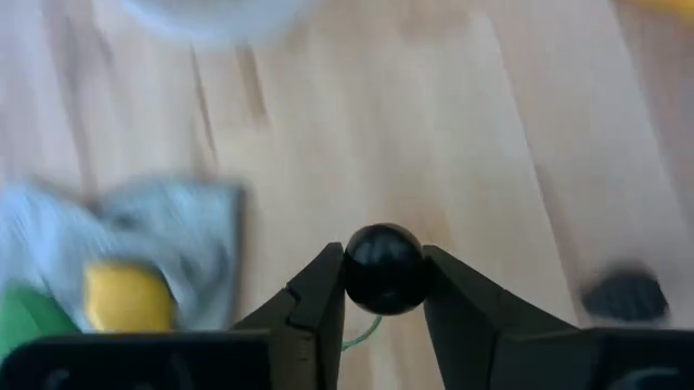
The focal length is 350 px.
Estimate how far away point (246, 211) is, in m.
0.262
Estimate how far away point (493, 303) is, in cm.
6.7
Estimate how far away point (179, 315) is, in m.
0.233
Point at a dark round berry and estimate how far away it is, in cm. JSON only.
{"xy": [384, 269], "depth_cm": 9.2}
